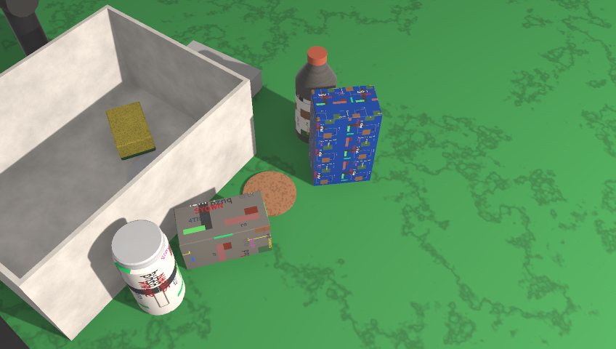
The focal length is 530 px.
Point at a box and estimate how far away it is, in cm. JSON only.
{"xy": [223, 230], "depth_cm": 73.9}
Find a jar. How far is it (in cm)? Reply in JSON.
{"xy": [148, 266], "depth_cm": 63.3}
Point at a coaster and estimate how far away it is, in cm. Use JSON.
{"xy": [273, 191], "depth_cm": 86.2}
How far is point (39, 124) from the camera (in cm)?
87.0
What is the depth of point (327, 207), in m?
0.850
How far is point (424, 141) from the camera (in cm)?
93.7
